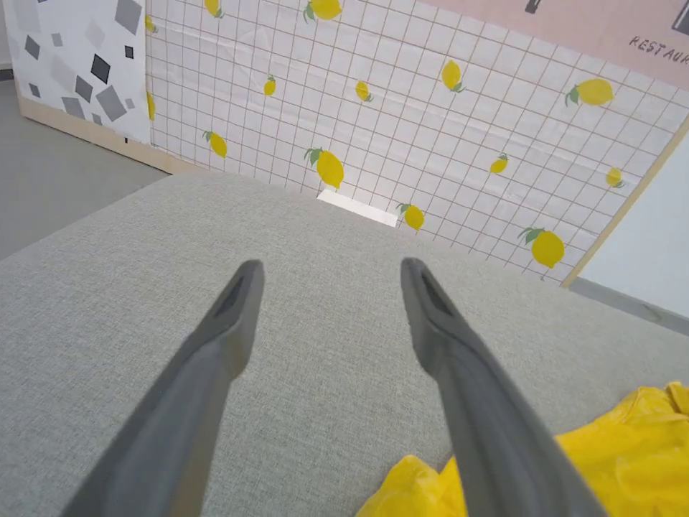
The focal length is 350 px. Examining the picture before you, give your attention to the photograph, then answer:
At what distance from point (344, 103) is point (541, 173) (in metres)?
0.489

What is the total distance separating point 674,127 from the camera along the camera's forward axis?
71.9 centimetres

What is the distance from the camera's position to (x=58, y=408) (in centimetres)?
17.9

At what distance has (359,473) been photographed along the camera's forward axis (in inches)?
7.60

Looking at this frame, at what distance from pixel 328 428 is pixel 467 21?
2.652 feet

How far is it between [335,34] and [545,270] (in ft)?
2.564

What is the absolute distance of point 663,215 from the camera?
986mm

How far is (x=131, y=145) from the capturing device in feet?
3.494

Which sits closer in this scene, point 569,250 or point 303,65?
point 303,65

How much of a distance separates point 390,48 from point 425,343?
83.1 cm

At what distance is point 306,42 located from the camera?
78.7 cm

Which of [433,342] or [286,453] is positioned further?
[286,453]

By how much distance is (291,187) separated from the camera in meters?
0.999

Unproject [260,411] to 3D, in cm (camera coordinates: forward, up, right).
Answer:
(20.5, -9.0, -5.0)

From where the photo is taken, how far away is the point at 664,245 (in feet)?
3.366

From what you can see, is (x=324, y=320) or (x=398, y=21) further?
(x=398, y=21)

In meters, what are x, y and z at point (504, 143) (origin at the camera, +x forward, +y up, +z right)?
(0.811, 0.264, 0.363)

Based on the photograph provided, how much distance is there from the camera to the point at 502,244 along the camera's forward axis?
94.0 centimetres

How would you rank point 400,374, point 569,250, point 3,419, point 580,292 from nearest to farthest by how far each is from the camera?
point 3,419 < point 400,374 < point 569,250 < point 580,292

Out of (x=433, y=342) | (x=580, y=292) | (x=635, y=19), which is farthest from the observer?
(x=580, y=292)

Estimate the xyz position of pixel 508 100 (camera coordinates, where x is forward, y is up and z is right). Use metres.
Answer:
(0.763, 0.343, 0.354)

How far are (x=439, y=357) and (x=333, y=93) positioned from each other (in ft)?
2.841

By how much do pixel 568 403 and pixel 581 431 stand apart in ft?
0.092
